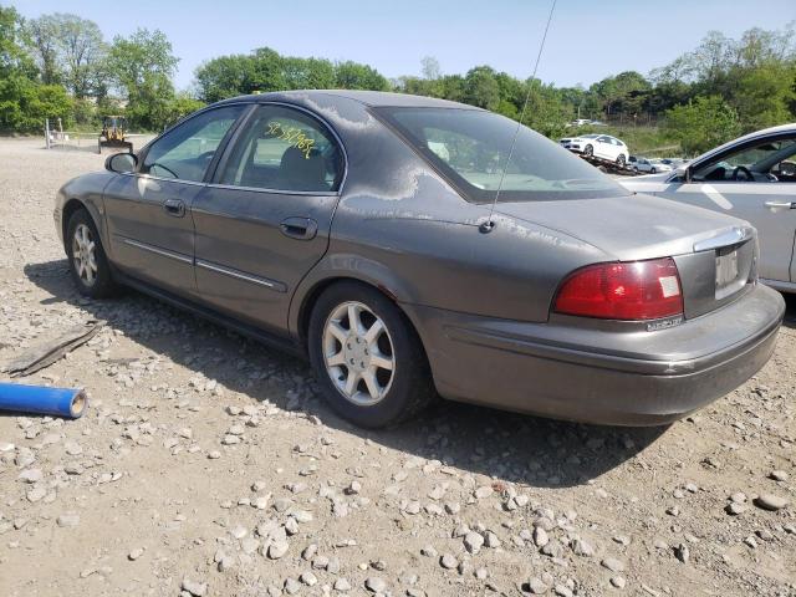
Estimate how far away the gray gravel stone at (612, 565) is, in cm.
222.5
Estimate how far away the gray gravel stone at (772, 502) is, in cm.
257.8
